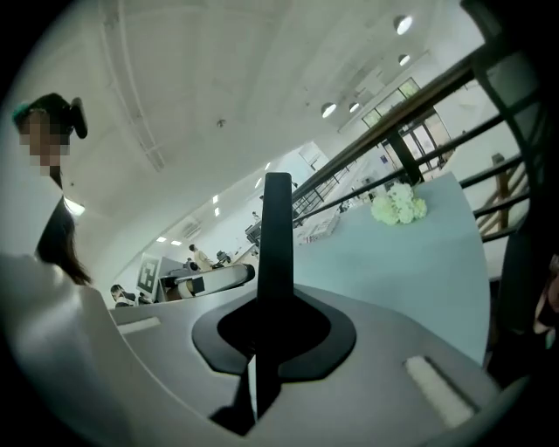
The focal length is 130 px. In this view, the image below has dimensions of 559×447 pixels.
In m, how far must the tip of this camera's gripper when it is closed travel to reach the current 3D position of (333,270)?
0.337

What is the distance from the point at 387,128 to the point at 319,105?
5144mm

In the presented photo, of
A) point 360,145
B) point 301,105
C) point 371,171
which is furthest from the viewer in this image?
point 371,171

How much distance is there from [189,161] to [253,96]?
2.008 m

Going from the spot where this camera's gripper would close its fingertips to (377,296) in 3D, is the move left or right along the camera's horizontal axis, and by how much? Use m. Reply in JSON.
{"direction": "right", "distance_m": 0.200}

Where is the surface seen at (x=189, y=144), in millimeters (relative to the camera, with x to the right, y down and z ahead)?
(-1747, -1400, 2049)

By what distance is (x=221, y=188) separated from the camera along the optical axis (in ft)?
10.361

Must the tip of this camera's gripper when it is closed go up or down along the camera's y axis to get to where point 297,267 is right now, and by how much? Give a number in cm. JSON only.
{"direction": "down", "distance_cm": 16.6}

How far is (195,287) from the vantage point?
14.5 centimetres

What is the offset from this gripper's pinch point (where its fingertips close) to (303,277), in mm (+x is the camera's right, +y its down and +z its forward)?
(93, 168, 350)

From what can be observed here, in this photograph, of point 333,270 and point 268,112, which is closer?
point 333,270

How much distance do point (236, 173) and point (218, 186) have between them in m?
0.567

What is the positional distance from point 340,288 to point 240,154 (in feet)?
11.260

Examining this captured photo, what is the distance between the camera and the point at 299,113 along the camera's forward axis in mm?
3545

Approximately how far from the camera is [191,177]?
244.7 cm

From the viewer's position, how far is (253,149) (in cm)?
323.8

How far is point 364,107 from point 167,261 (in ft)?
23.316

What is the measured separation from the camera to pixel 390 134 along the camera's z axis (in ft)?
1.264

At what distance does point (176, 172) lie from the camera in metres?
2.154

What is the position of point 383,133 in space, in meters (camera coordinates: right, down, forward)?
(0.416, -0.341, 0.398)

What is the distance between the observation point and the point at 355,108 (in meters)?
4.009

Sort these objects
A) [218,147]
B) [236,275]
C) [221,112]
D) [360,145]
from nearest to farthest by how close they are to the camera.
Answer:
[236,275] → [360,145] → [221,112] → [218,147]

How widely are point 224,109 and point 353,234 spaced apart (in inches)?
122.25

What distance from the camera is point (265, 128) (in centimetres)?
311.8

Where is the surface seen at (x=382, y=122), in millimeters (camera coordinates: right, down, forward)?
(405, -377, 377)

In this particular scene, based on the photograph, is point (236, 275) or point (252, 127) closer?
point (236, 275)

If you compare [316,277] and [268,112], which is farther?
[268,112]
